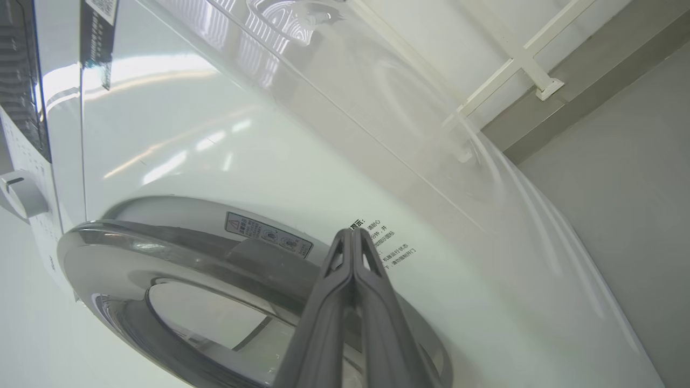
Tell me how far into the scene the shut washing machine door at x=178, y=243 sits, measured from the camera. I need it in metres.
0.156 m
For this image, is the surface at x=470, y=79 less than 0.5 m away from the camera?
no
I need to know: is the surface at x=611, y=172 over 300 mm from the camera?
yes
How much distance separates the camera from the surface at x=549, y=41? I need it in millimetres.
797 mm
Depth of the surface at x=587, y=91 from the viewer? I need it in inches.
28.4 in
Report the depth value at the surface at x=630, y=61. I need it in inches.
25.5 in
